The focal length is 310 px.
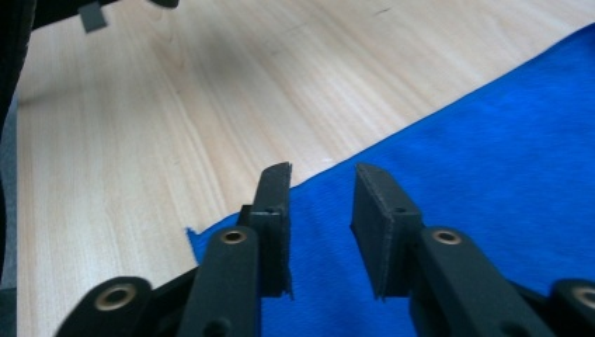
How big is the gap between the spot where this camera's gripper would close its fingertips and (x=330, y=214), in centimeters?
5.8

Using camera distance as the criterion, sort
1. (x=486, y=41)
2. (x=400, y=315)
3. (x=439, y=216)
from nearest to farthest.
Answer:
1. (x=400, y=315)
2. (x=439, y=216)
3. (x=486, y=41)

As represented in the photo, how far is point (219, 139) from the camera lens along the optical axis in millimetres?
202

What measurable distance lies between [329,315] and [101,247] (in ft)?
0.423

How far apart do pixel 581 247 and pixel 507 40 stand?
159 millimetres

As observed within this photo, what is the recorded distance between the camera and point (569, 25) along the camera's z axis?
0.228 meters

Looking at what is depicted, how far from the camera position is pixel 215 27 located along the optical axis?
269 millimetres

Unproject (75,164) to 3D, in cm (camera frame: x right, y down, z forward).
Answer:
(-14.8, -0.2, 20.1)

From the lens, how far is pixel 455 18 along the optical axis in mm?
244

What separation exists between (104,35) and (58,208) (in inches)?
6.94

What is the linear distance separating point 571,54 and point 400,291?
226 mm

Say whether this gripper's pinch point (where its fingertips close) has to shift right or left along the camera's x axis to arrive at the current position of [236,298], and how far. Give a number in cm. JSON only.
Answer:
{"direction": "left", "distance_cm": 1.9}

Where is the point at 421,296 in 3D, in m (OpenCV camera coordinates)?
(0.027, 0.028, 0.067)

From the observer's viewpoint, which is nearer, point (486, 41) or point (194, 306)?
point (194, 306)

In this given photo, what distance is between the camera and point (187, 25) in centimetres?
27.4

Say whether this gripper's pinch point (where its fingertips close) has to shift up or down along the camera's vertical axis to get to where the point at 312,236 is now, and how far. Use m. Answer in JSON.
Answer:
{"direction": "down", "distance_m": 0.030}

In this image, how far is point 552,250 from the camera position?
0.144 metres

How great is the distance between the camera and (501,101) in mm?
194

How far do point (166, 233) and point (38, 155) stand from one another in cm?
12.2

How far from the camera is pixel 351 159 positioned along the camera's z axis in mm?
183

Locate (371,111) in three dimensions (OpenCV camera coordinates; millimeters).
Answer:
(49, -37, 202)

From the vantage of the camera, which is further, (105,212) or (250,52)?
(250,52)

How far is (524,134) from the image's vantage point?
180 mm

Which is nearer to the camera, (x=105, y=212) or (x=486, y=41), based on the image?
(x=105, y=212)

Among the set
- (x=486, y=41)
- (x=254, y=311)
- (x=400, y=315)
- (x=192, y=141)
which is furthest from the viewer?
(x=486, y=41)

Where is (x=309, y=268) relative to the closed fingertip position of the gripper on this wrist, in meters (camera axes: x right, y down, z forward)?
(-0.003, 0.044, 0.040)

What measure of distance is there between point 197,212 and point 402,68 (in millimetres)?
172
